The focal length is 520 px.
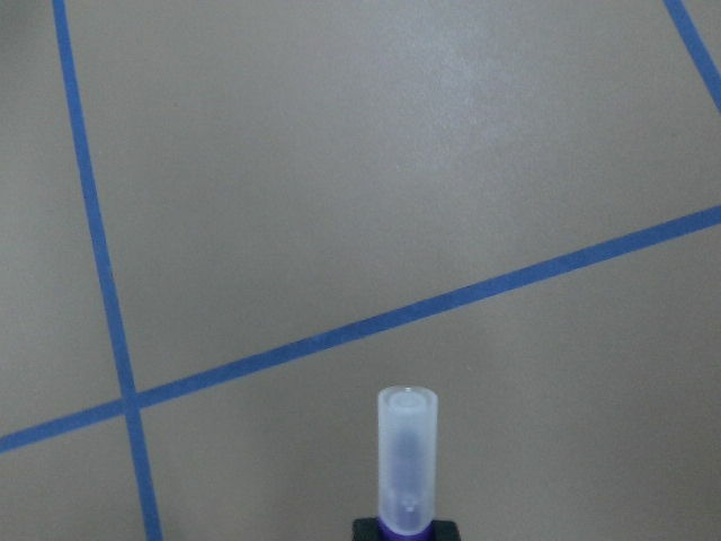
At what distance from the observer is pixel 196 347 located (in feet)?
1.06

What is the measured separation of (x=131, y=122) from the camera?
1.196 ft

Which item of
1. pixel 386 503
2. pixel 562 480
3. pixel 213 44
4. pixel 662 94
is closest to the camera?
pixel 386 503

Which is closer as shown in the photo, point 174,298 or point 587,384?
point 587,384

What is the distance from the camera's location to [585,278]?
29.5cm

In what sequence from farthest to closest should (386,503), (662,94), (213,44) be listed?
(213,44)
(662,94)
(386,503)

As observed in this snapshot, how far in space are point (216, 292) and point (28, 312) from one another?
0.13m

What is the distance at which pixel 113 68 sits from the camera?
37.7 centimetres

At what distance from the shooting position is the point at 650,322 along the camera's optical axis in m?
0.28

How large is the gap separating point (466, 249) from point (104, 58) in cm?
29.7

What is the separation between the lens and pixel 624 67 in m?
0.32

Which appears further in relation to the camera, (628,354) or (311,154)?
(311,154)

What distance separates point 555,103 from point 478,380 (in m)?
0.17

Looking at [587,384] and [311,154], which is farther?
[311,154]

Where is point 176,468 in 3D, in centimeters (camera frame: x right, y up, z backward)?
(-11.0, -11.9, -30.9)

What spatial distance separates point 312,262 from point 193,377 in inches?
4.00

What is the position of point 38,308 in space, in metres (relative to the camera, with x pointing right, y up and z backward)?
(-0.215, -0.026, -0.346)

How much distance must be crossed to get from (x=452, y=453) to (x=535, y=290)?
103mm

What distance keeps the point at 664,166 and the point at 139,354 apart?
337mm

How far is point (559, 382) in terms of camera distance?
0.29 metres

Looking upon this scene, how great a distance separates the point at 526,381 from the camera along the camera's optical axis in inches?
11.37

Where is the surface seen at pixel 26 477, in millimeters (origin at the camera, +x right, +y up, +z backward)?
(-208, -130, -322)

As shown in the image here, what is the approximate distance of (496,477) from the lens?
28.1 cm
